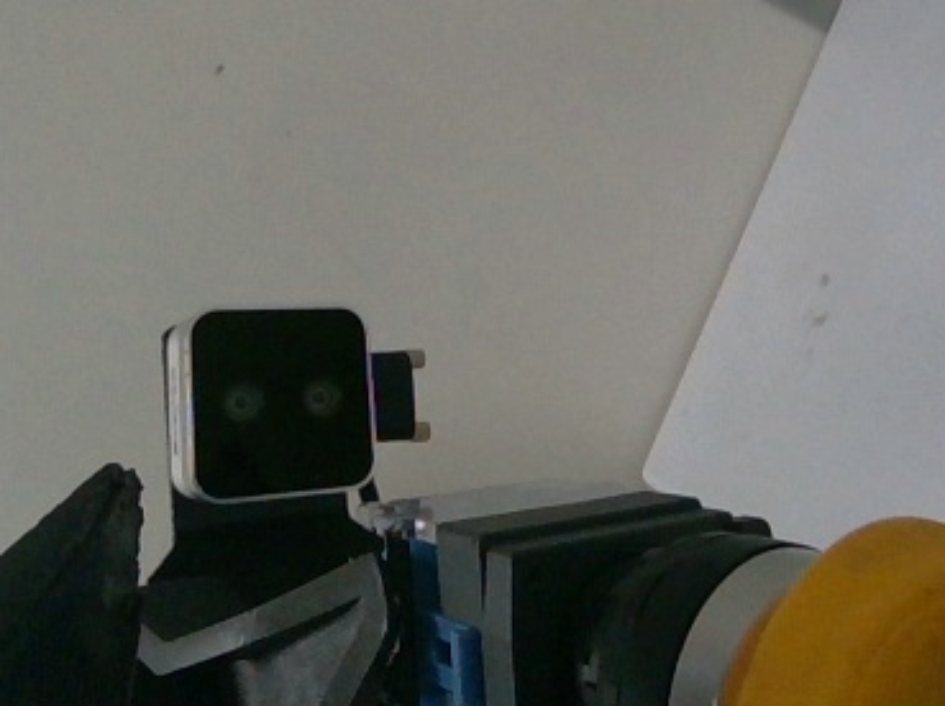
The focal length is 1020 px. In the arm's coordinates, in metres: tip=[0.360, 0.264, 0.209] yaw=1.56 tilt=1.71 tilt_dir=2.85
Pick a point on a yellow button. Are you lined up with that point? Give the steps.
Yellow button: pixel (895, 702)
Spot straight below the gripper: (706, 564)
Offset right in the image ≈ 0.007 m
Offset up in the image ≈ -0.028 m
Image right, in the arm's axes = (cos(yaw), sin(yaw)) = (cos(1.56), sin(1.56)) = (0.011, 1.000)
Image up, in the arm's axes = (-sin(yaw), cos(yaw)) = (-1.000, 0.011)
Move = offset right × image right + offset up × image up = 0.007 × (0.011, 1.000) + (-0.028) × (-1.000, 0.011) = (0.028, 0.007) m
Target = tip + move = (0.360, 0.264) + (0.028, 0.007) = (0.388, 0.271) m
Length of the move = √(0.028² + 0.007²) = 0.029 m
Lined up (within 0.02 m)? 0.029 ≥ 0.02, so no
